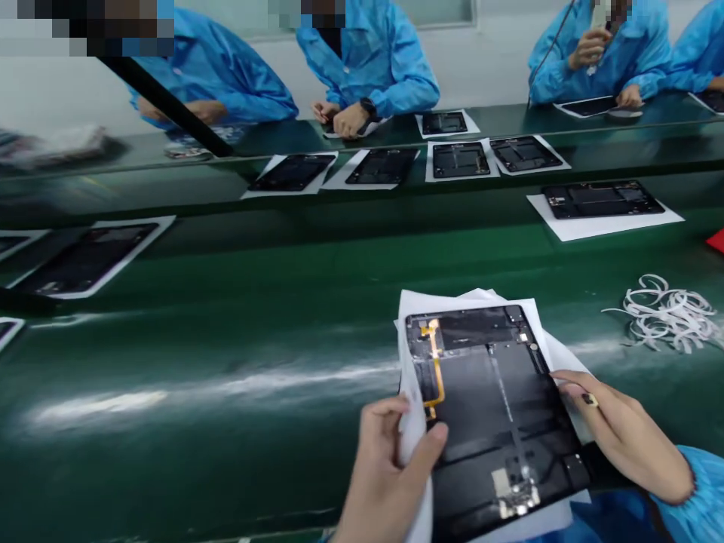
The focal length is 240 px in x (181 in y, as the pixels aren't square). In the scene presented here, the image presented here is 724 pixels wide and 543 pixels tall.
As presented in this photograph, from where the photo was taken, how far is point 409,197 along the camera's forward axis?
581 mm

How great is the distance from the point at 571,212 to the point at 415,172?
442 millimetres

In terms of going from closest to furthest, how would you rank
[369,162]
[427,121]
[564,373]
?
[564,373], [369,162], [427,121]

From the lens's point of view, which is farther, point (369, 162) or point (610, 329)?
point (369, 162)

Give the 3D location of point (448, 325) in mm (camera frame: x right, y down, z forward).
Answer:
(95, 87, 272)

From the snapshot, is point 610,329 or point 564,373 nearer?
point 564,373

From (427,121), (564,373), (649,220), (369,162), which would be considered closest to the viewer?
(564,373)

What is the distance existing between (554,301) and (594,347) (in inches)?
3.99

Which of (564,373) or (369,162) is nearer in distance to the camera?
(564,373)

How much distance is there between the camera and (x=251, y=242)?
63.4cm

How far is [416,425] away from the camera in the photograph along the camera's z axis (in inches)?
8.34

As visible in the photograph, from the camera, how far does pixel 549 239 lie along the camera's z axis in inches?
13.85

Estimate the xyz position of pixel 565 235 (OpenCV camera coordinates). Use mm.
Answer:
(365, -93, 342)

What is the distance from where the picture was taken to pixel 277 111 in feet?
3.748

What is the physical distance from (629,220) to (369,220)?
0.559 metres

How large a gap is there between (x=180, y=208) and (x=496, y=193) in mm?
751

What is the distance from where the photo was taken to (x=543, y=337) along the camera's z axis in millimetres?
259

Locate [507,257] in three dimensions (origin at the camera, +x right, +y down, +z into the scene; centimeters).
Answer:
(24.6, -3.4, 37.0)

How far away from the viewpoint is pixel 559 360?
0.769ft

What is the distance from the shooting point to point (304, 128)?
4.002 feet

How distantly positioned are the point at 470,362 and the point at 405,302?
0.392 feet

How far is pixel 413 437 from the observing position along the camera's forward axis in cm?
21.0

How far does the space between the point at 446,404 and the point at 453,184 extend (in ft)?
1.966
